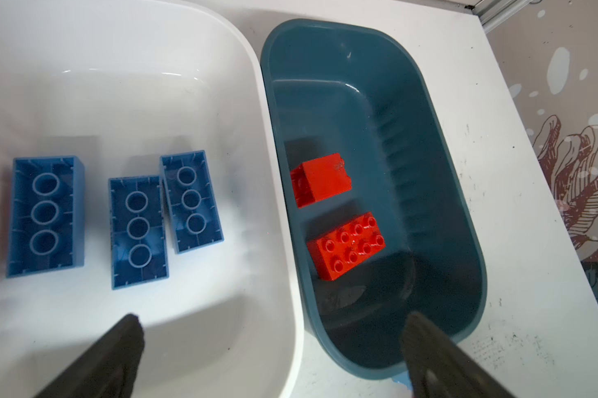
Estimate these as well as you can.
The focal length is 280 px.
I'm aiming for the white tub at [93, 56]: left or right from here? left
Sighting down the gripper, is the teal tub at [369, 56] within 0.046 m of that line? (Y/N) N
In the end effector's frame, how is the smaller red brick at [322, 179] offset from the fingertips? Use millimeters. right: 44 mm; down: 21 mm; forward: 136 mm
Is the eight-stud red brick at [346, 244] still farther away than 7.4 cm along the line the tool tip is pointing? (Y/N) Y
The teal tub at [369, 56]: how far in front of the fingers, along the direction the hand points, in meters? 0.226 m
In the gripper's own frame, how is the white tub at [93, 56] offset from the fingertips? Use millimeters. left: 126 mm; up: 66 mm; forward: 153 mm
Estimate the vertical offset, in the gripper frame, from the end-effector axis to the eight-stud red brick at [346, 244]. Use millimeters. down: 70 mm
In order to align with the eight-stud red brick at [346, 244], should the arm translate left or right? right
